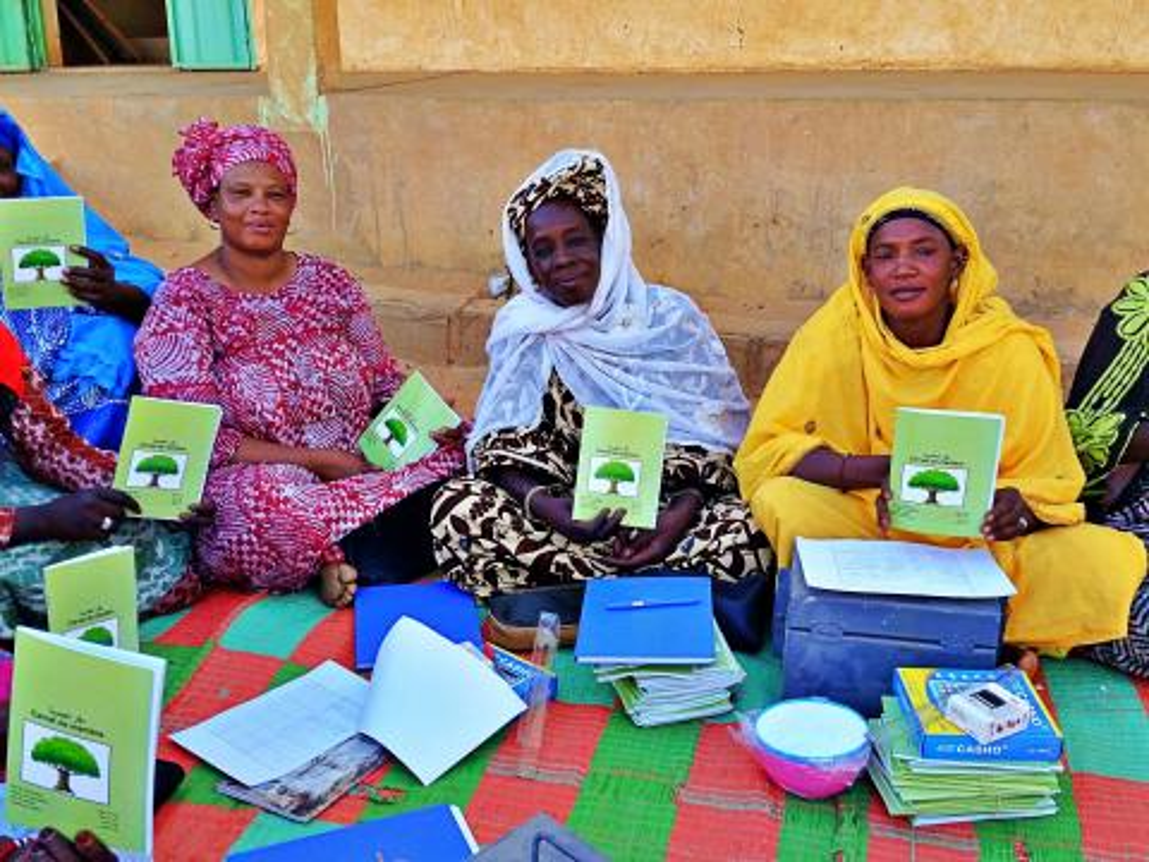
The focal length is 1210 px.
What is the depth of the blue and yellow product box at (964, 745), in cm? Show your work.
Edges: (903, 715), (1052, 716)
Physical span ~ 29.1 cm
Span in the image = sqrt((1052 - 903)**2 + (716 - 715)**2) = 149 px
Distance from the camera = focal length * physical span / span in the image = 1210 * 29.1 / 149 = 236.3 cm
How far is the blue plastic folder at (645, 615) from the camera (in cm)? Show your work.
Edges: (578, 622), (715, 622)
Physical span ~ 31.8 cm
Span in the image = 715 - 578 = 137 px
Distance from the camera = focal length * physical span / span in the image = 1210 * 31.8 / 137 = 280.9 cm
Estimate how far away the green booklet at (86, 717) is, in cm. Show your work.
Edges: (123, 649), (123, 861)
Physical span ~ 37.2 cm
Span in the image = 861 - 649 = 212 px
Distance from the camera = focal length * physical span / span in the image = 1210 * 37.2 / 212 = 212.3 cm
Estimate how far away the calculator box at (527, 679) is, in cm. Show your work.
Edges: (490, 660), (556, 693)
Physical span ~ 17.6 cm
Span in the image = sqrt((556 - 490)**2 + (693 - 660)**2) = 74 px
Distance from the camera = focal length * physical span / span in the image = 1210 * 17.6 / 74 = 287.8 cm
